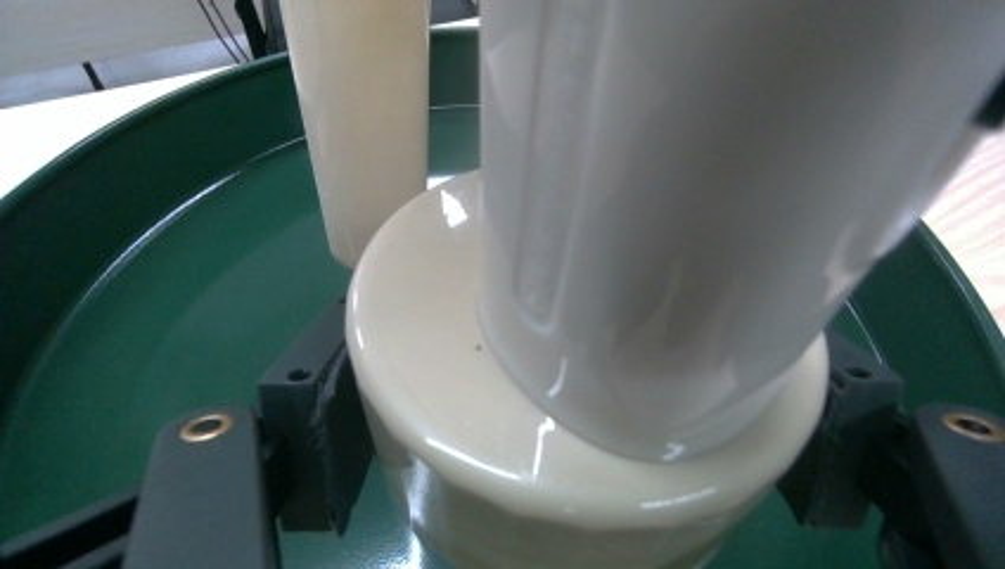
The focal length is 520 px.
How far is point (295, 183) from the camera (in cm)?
24.8
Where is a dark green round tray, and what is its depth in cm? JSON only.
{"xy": [169, 269], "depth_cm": 20.9}
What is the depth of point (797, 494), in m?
0.077
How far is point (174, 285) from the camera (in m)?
0.204
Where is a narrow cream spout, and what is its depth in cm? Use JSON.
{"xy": [356, 41], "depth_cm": 6.9}
